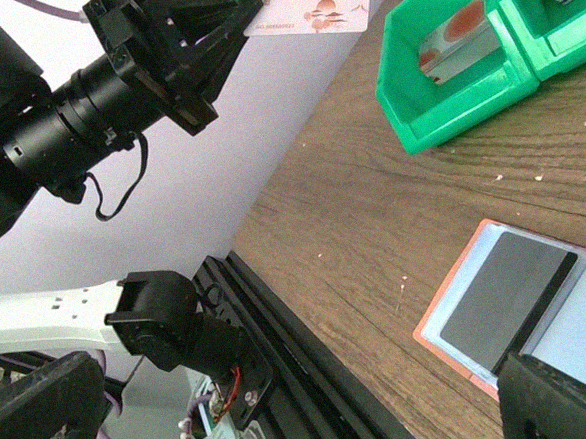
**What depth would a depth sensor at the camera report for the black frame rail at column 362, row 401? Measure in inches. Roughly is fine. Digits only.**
13

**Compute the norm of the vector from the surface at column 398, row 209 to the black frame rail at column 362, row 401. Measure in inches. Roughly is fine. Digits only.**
7

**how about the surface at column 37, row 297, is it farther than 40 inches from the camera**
No

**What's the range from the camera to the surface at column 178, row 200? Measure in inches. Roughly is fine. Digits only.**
29

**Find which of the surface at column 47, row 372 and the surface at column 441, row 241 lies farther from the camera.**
surface at column 441, row 241

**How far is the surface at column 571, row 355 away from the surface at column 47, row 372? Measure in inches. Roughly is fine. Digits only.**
10

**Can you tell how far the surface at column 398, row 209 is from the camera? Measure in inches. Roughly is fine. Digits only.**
16

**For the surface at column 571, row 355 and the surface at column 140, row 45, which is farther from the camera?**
surface at column 140, row 45

